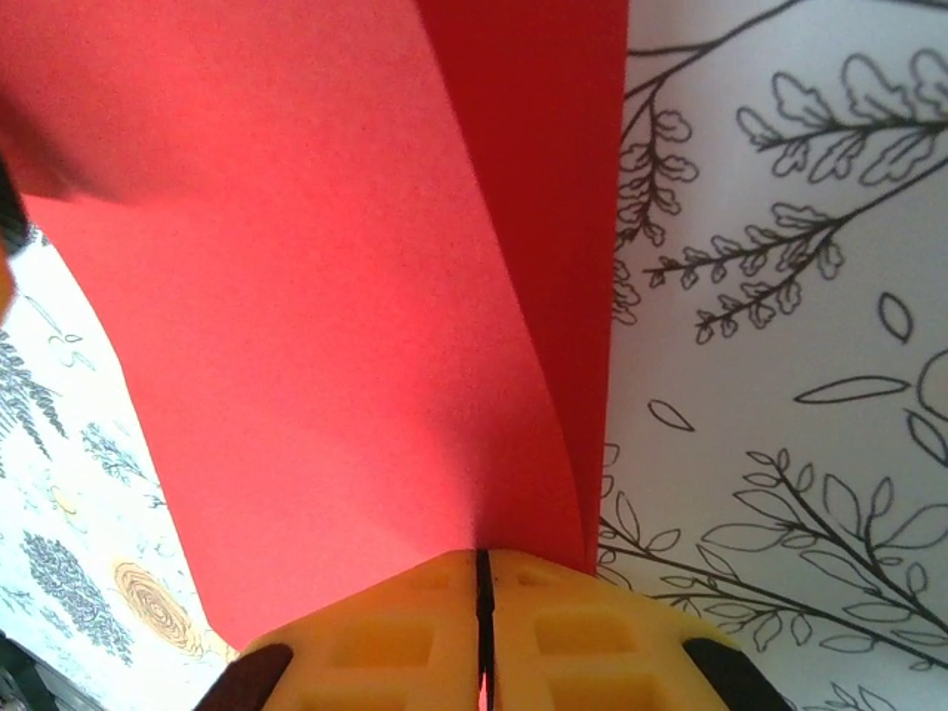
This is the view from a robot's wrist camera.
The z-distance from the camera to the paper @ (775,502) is 2.6 inches.
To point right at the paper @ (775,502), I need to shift 1.3 inches to the right and 1.1 inches up.
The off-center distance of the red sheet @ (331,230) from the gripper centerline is 0.8 inches to the left.
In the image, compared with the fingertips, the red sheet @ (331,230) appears higher.
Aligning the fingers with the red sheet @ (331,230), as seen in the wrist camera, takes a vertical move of 2.2 inches up.
